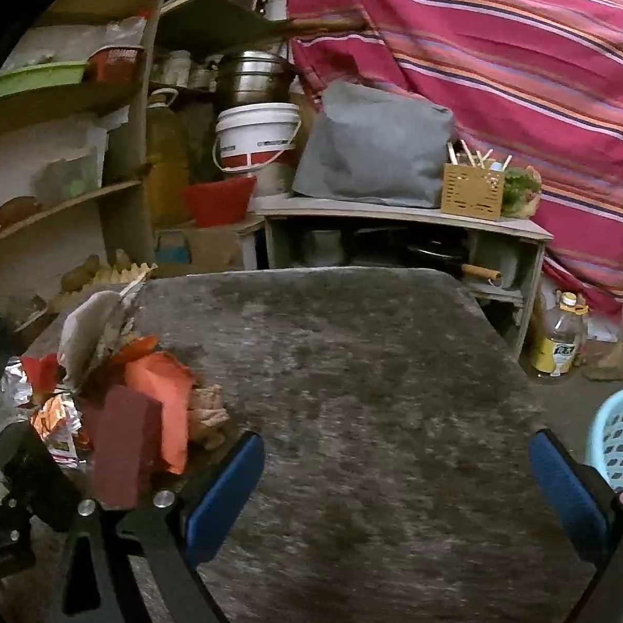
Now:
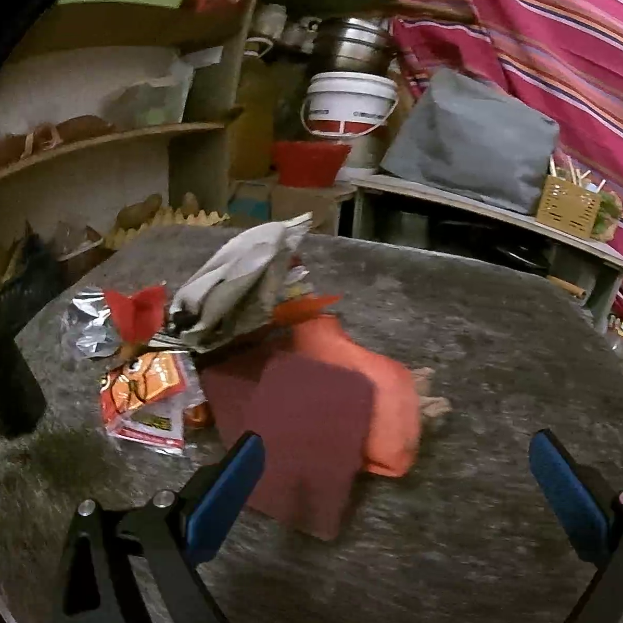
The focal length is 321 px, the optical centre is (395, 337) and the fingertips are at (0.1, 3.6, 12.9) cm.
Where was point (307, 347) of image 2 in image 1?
[130, 380]
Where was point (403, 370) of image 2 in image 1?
[185, 388]
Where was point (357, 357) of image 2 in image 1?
[156, 383]
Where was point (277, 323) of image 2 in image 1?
[119, 365]
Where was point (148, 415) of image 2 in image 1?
[53, 441]
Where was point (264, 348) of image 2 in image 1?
[109, 386]
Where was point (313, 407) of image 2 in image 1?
[125, 424]
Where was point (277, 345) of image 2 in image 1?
[115, 382]
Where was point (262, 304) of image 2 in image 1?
[97, 353]
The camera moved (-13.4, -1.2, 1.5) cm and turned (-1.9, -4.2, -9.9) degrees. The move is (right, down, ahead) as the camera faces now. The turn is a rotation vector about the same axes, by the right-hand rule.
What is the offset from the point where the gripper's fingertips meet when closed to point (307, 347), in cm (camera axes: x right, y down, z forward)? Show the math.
In image 1: (130, 380)
Lens distortion: too large to triangulate
Estimated depth ≈ 17.3 cm
Right of the camera = (x - centre x) * depth / focal length = (307 - 395) * 17.3 / 321 = -4.7 cm
Down from the camera = (y - centre y) * depth / focal length = (347 - 337) * 17.3 / 321 = 0.5 cm
Offset = (right, down, depth) - fingertips = (-4.7, 0.5, 17.3) - (0.1, 3.6, 12.9) = (-4.8, -3.1, 4.4) cm
Is that point where the fingertips would close? no
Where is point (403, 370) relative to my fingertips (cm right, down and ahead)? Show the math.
In image 1: (185, 388)
Lens distortion: too large to triangulate
Estimated depth ≈ 17.6 cm
Right of the camera = (x - centre x) * depth / focal length = (403 - 395) * 17.6 / 321 = 0.4 cm
Down from the camera = (y - centre y) * depth / focal length = (370 - 337) * 17.6 / 321 = 1.8 cm
Offset = (right, down, depth) - fingertips = (0.4, 1.8, 17.6) - (0.1, 3.6, 12.9) = (0.3, -1.8, 4.7) cm
Is that point where the fingertips would close? no
